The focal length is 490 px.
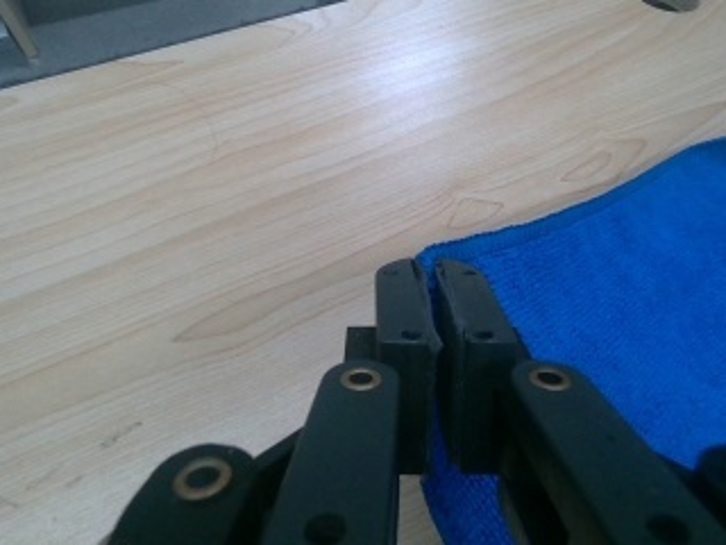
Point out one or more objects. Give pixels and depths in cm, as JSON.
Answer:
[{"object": "cloth", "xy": [688, 319], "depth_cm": 20.2}]

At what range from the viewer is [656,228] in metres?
0.225

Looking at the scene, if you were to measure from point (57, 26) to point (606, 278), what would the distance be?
1494 mm

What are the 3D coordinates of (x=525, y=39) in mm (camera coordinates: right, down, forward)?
(103, -148, 309)

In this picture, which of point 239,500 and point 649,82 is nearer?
point 239,500

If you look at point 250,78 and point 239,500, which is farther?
point 250,78

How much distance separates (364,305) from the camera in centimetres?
20.3

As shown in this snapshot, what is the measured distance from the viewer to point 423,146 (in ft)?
0.832

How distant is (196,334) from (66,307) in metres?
0.054

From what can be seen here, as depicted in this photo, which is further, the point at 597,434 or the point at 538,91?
the point at 538,91

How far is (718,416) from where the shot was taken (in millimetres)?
180

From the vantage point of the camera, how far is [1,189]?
0.227 metres

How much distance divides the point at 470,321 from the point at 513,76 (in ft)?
0.810

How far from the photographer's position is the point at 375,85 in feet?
0.912

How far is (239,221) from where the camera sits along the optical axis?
22.3cm

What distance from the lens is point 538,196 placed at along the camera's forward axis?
0.782ft

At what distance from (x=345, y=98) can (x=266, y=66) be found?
52mm

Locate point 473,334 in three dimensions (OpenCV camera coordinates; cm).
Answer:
(1.9, 1.1, 8.3)
